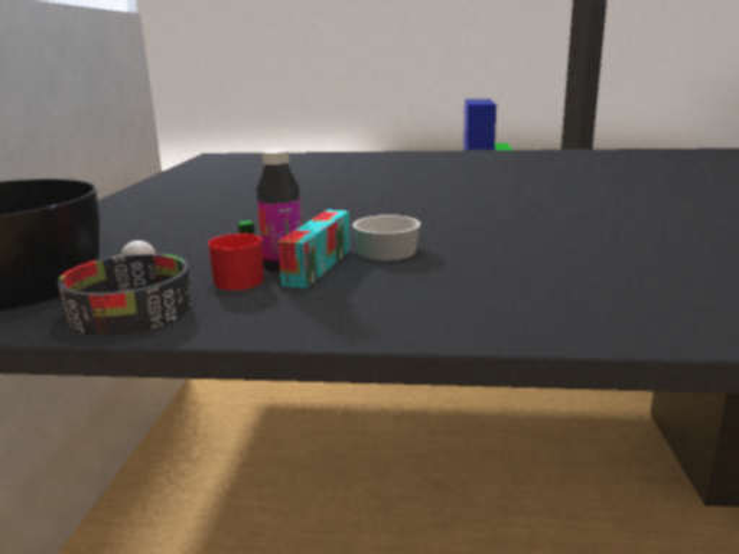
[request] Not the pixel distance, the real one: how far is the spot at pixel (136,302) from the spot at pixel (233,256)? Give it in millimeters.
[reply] 127mm
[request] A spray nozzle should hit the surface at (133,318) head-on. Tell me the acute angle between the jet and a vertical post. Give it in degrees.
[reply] 86 deg
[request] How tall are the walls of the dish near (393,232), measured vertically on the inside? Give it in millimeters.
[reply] 32mm
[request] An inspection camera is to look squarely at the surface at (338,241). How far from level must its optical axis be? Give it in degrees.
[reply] 0 deg
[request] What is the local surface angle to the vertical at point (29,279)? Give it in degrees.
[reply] 11 deg
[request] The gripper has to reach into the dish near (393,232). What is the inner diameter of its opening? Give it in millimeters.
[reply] 78mm
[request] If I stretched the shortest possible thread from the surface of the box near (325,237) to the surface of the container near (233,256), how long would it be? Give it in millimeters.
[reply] 26mm
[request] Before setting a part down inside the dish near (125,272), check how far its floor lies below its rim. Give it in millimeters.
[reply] 36mm
